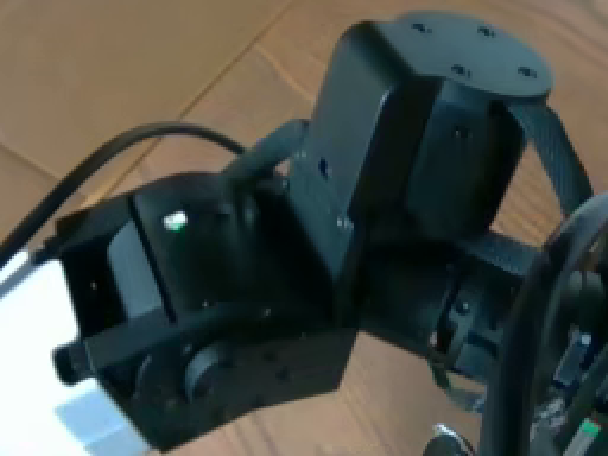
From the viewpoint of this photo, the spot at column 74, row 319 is twenty-four centimetres away.
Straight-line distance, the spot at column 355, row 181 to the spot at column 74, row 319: nine centimetres.
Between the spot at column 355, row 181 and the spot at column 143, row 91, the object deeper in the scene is the spot at column 143, row 91.
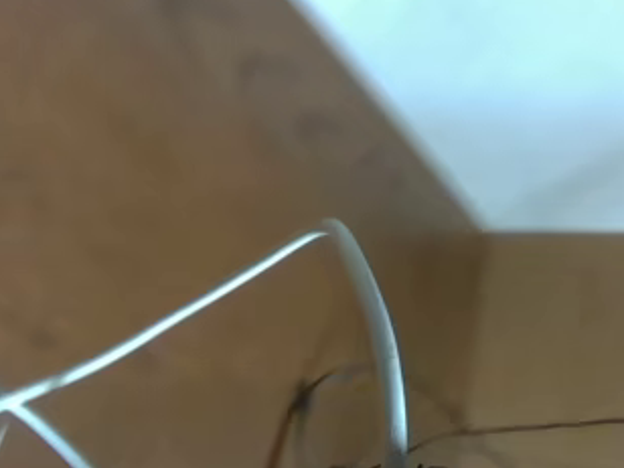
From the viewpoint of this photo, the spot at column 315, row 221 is sixty-seven centimetres away.
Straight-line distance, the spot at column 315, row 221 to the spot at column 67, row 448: thirty-three centimetres.
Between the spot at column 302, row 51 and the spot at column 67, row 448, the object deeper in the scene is the spot at column 302, row 51.
